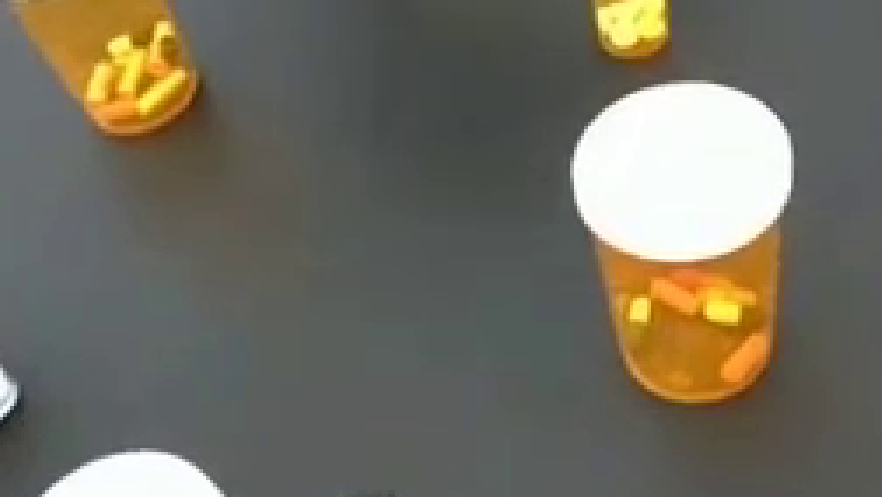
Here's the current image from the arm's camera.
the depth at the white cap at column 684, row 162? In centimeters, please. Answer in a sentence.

The distance from the camera to the white cap at column 684, row 162 is 23.7 centimeters.

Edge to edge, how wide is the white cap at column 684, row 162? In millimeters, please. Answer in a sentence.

The width across the white cap at column 684, row 162 works out to 46 millimeters.

